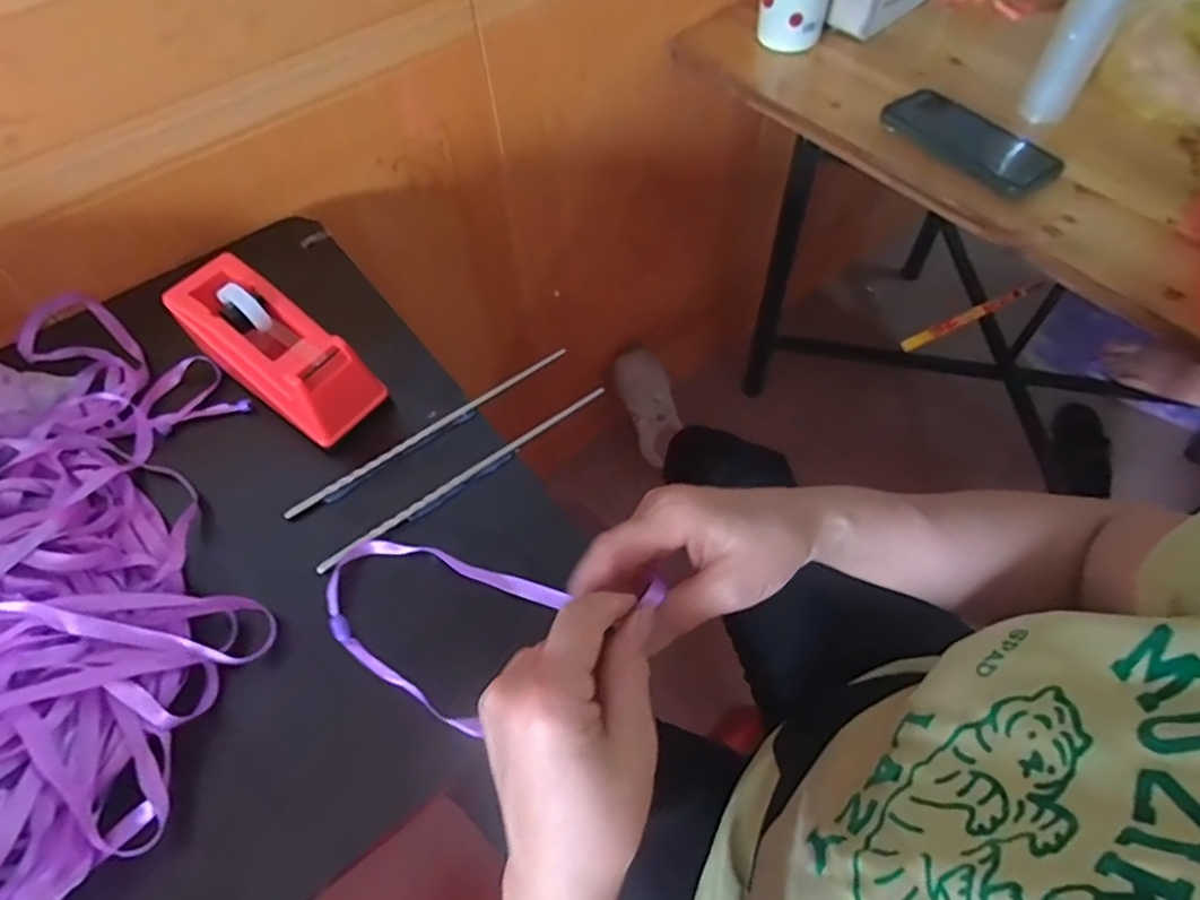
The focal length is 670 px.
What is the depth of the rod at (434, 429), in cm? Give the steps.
Opposite edges: (287, 518), (565, 348)
Actual span ≈ 23.1 cm
Span in the image = √((565 - 287)² + (518 - 348)²) = 326 px
Depth = focal length · actual span / span in the image = 670 · 23.1 / 326 = 47.5 cm
